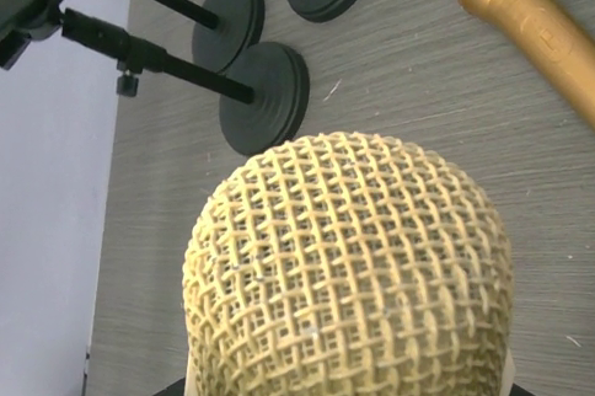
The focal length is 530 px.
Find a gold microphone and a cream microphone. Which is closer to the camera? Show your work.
Gold microphone: pixel (508, 0), depth: about 32.4 cm
Cream microphone: pixel (348, 269), depth: about 7.2 cm
Depths: 7.2 < 32.4
Closer to the camera: cream microphone
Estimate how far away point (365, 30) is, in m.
0.450
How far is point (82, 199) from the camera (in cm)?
78.9
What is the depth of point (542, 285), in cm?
33.0
